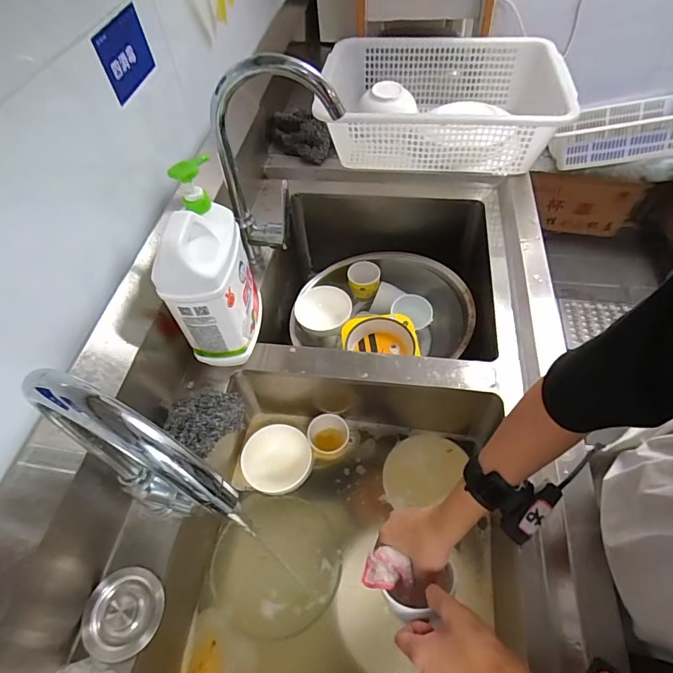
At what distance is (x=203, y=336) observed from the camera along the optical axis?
1.935 feet

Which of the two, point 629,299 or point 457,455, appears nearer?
point 457,455

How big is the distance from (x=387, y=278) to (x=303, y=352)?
1.340 feet

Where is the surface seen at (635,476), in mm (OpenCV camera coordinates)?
(312, 146, 456)

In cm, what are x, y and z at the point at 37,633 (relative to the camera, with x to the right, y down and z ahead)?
(-31.3, 31.2, 45.8)

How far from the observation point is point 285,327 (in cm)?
95.5

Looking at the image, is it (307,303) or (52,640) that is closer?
(52,640)

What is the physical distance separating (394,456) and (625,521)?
1.105 feet

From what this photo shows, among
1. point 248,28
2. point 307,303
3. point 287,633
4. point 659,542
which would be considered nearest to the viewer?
point 659,542

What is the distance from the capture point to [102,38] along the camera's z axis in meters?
0.511

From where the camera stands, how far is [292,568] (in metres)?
0.637

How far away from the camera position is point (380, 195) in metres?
0.909

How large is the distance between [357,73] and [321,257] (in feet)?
1.434

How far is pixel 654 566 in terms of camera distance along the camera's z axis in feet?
1.298

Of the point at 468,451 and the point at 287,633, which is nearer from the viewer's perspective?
the point at 287,633

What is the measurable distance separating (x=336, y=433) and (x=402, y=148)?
1.835 feet

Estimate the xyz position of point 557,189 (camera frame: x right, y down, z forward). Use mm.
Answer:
(863, -572, 1704)

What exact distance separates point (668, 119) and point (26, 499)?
6.195 ft

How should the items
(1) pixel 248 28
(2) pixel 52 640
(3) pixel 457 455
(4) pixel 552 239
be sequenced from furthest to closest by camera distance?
(4) pixel 552 239, (1) pixel 248 28, (3) pixel 457 455, (2) pixel 52 640

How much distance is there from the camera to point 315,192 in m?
0.924

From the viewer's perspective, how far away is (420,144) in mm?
839

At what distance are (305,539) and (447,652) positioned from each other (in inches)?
12.35

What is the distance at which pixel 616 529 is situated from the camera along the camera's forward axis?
45.2 cm
